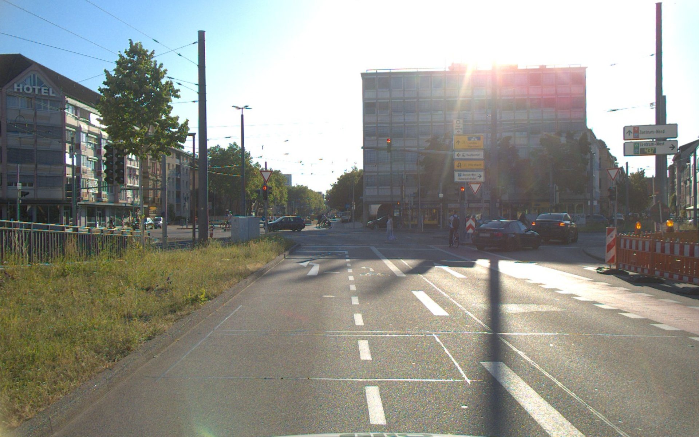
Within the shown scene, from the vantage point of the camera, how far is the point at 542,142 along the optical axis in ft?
231

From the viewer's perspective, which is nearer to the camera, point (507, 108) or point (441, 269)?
point (441, 269)

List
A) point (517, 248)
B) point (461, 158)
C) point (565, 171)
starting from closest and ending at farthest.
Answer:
point (517, 248) < point (461, 158) < point (565, 171)

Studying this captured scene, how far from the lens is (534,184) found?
7708cm

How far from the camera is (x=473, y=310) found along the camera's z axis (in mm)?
9702

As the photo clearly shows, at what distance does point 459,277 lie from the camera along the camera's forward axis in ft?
49.5

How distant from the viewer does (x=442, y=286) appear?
12962 mm

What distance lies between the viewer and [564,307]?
33.6 feet

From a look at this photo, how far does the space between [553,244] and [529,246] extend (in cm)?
212

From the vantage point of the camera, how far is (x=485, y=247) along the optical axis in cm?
2910

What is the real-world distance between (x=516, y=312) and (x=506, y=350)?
3079mm

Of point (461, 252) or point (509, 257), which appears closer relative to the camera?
point (509, 257)

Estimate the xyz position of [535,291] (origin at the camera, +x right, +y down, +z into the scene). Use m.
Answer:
(3.79, 1.54, 12.39)

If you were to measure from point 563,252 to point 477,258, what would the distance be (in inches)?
215

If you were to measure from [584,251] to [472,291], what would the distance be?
53.5 ft

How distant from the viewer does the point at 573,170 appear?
70202 millimetres

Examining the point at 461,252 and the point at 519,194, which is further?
the point at 519,194

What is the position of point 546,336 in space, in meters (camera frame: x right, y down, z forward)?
(2.51, 1.52, 7.71)

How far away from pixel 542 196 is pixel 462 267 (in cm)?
6298

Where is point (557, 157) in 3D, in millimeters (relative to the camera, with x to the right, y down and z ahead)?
(24061, -6566, 70003)

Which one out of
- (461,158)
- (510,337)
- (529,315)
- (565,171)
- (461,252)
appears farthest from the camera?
(565,171)

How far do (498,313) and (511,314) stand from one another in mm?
236

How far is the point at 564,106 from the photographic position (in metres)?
76.4
